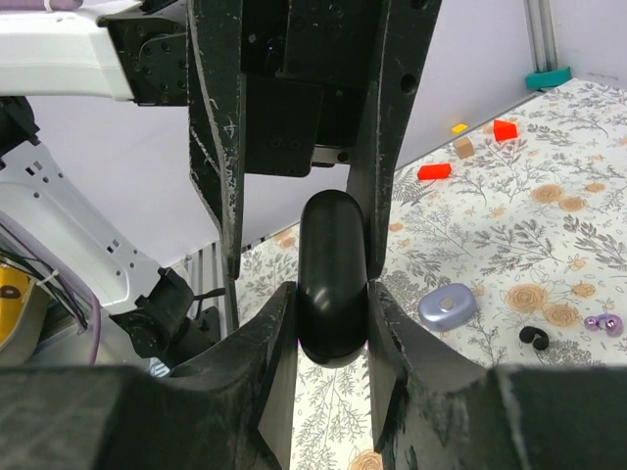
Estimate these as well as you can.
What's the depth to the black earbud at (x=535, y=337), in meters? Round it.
0.40 m

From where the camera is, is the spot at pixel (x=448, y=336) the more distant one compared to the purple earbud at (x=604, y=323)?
yes

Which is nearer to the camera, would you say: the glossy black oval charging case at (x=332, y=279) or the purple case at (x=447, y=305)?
the glossy black oval charging case

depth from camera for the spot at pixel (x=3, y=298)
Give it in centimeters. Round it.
89 cm

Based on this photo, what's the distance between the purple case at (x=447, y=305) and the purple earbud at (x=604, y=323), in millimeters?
146 mm

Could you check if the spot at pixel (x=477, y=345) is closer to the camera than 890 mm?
yes

